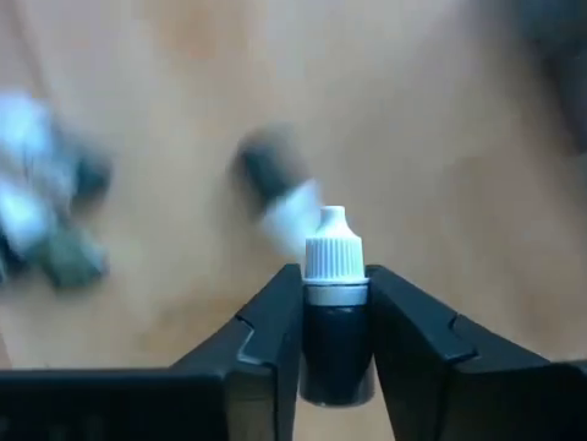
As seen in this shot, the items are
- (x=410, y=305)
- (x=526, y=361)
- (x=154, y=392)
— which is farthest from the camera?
(x=410, y=305)

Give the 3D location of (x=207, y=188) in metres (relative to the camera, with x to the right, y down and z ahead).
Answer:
(-0.032, -0.012, 0.149)

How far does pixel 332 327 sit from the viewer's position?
94mm

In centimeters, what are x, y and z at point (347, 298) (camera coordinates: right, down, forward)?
(1.3, 1.9, 9.5)

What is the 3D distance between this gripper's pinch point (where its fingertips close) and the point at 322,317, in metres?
0.02

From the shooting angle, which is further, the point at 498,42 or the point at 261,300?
the point at 498,42

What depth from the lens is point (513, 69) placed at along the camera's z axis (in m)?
0.15

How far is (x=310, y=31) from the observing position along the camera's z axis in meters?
0.15

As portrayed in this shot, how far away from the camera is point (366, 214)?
14.8 cm

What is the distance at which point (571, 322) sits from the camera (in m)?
0.14

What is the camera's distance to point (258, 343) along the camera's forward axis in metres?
0.06

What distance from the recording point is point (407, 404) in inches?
2.99

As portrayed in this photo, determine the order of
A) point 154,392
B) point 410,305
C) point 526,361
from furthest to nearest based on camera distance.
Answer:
1. point 410,305
2. point 526,361
3. point 154,392

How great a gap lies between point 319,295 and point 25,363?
118 millimetres

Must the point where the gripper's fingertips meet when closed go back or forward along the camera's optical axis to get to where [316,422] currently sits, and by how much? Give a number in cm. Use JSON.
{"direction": "forward", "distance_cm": 3.2}

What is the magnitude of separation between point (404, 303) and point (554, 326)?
0.324ft

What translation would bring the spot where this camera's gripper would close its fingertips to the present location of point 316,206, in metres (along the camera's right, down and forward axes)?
(-0.005, -0.024, 0.039)

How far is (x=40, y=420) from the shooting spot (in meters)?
0.04

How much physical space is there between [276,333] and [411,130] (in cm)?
10.9

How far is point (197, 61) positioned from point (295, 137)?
0.05m

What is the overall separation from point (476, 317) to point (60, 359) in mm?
151

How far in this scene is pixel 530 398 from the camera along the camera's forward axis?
42mm

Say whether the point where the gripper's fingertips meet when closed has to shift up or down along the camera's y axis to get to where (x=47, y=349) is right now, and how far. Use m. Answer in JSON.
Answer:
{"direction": "down", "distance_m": 0.028}

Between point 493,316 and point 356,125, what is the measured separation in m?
0.09

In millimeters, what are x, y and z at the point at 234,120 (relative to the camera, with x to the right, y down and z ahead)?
(-22, -38, 152)

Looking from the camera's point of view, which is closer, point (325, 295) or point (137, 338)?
point (325, 295)

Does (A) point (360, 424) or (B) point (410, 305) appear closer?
(B) point (410, 305)
